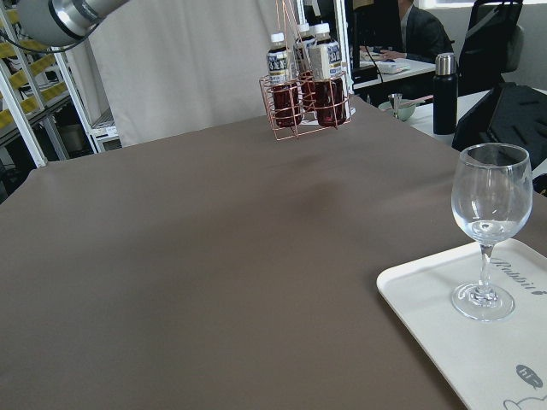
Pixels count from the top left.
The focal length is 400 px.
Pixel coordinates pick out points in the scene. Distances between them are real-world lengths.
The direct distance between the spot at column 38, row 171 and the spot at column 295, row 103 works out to 1.07 metres.
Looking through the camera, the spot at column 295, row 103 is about 0.82 metres away.
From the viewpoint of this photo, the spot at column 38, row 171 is 1.41 metres away.
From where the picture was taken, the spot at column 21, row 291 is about 0.72 metres away.
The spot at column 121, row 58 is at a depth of 1.91 metres.
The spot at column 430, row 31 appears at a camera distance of 2.52 metres.
